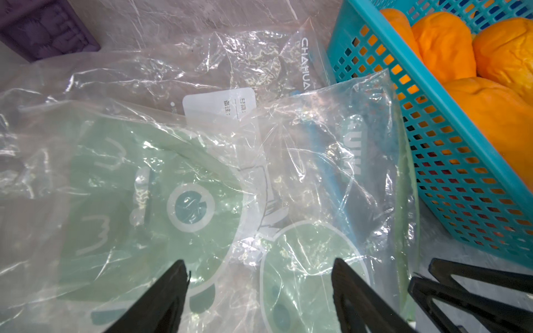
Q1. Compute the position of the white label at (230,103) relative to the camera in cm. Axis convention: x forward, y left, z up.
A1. (19.1, 3.1, 5.7)

